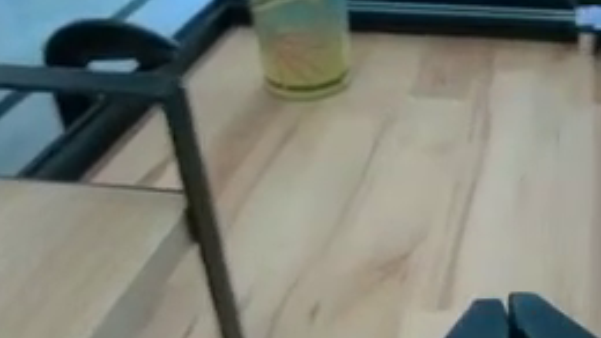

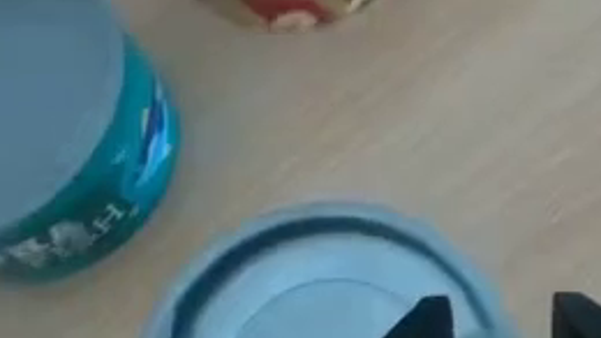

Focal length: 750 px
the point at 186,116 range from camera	18.6 cm
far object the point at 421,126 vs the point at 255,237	The point at 421,126
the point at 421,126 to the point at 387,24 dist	2.8 cm
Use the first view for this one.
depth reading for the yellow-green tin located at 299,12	52.8 cm
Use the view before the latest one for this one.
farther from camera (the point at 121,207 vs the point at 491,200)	The point at 491,200
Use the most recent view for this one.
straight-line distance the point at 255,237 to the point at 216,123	5.5 cm
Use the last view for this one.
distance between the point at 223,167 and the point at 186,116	1.6 cm
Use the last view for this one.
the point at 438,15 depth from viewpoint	18.3 cm
